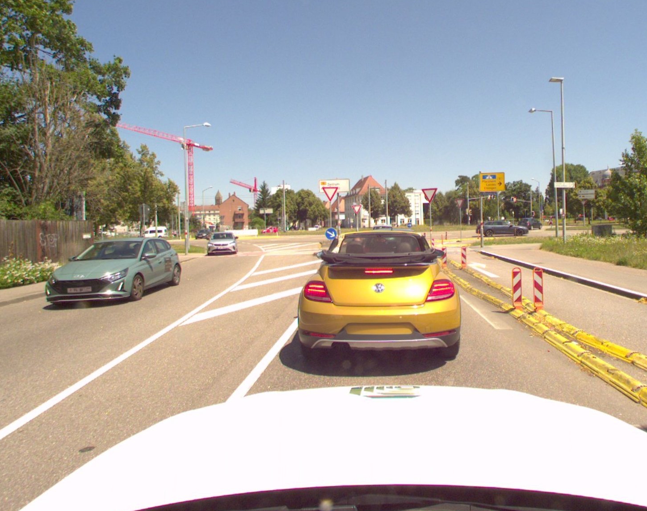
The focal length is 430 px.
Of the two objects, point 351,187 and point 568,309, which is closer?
point 568,309

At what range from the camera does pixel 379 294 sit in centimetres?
443

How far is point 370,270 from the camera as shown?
185 inches

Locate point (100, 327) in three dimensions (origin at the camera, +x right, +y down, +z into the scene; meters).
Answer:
(-3.57, 1.13, 7.81)

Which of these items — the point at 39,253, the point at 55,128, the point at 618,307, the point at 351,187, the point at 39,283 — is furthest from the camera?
the point at 351,187

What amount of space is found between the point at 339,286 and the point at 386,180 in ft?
238

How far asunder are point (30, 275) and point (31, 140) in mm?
7089

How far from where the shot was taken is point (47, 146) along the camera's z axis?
18.8 m

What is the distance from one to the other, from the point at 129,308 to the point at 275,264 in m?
9.41

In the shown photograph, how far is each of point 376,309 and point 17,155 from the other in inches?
809

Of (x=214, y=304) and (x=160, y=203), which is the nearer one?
(x=214, y=304)

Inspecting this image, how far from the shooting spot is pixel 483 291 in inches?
367

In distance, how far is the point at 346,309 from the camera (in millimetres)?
4380

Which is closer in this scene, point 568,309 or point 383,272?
point 383,272

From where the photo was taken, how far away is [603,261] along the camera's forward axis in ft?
42.6

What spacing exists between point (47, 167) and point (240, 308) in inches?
579

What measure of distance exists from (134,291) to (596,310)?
972 centimetres

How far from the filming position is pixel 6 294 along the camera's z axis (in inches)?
498

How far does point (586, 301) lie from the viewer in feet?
25.4

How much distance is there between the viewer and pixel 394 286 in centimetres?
445

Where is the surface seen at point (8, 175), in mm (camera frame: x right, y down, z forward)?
(-12761, -3335, 19626)

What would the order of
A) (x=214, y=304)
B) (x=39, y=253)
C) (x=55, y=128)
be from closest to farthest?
(x=214, y=304) → (x=39, y=253) → (x=55, y=128)

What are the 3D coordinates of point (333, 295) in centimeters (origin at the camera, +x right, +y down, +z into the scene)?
(14, 40, 457)
